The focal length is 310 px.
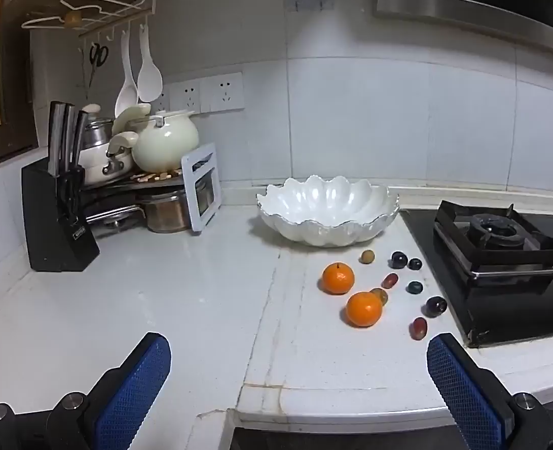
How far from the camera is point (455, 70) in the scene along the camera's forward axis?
591 millimetres

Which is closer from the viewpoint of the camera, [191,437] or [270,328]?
[191,437]

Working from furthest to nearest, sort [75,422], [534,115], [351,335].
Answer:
1. [534,115]
2. [351,335]
3. [75,422]

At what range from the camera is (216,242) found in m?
0.613

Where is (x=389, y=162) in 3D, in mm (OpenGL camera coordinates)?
(275, 156, -719)

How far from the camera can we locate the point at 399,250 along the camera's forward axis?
0.530 meters

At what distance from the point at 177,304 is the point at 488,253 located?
48.4cm

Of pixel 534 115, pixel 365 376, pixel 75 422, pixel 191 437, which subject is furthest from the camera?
pixel 534 115

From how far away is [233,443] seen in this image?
0.257 meters

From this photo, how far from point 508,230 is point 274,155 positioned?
1.817 ft

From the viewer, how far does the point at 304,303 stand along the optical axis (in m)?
0.419

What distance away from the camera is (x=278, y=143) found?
2.436ft

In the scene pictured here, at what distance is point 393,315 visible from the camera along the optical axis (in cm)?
37.6

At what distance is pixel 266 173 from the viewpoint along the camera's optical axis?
778mm

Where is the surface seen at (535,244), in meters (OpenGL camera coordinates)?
(0.467, -0.027, -0.421)

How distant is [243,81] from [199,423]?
69.0cm

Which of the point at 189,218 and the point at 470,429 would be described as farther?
the point at 189,218

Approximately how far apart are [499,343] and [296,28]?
72.3 centimetres

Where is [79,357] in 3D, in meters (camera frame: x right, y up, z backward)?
(-0.267, -0.169, -0.326)

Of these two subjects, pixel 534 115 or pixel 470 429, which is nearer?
pixel 470 429

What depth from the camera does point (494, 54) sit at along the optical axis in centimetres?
54.7

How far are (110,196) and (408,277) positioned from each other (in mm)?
736

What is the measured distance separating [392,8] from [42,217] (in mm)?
816
